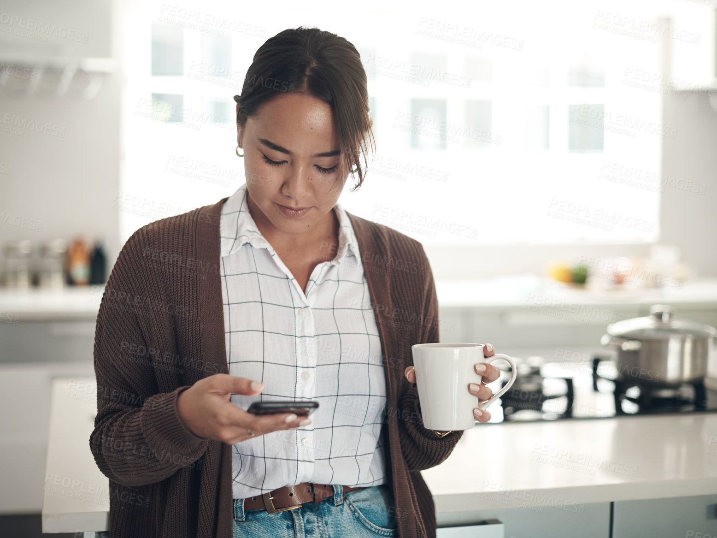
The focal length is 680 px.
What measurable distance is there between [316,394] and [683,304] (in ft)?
8.13

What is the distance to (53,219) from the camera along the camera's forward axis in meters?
3.21

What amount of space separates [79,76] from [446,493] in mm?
2824

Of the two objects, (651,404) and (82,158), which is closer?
(651,404)

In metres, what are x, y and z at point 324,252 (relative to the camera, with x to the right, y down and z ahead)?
(-0.06, -0.03, 1.15)

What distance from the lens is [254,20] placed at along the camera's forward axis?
3.38 metres

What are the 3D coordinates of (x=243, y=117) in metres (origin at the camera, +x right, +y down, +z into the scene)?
(-0.17, -0.23, 1.03)

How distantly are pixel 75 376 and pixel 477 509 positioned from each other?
76.9 inches

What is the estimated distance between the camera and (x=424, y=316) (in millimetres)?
1177

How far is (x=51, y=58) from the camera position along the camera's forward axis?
107 inches

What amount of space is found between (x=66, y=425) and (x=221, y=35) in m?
2.52

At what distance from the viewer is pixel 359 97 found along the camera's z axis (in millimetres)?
1012

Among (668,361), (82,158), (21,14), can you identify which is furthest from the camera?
(82,158)

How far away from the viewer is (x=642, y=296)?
303cm

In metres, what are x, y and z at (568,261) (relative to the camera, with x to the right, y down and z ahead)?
(1.10, -0.04, 3.55)

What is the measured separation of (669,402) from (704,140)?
2.74 m

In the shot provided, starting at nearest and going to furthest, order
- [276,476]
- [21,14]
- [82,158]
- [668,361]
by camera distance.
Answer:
[276,476] → [668,361] → [21,14] → [82,158]

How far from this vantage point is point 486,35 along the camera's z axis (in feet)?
11.6

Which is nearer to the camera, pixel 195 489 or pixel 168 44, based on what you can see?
pixel 195 489

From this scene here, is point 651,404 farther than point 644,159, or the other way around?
point 644,159

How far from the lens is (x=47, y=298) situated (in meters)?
2.76

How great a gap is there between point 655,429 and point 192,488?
0.89 meters

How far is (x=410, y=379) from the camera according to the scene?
3.28ft
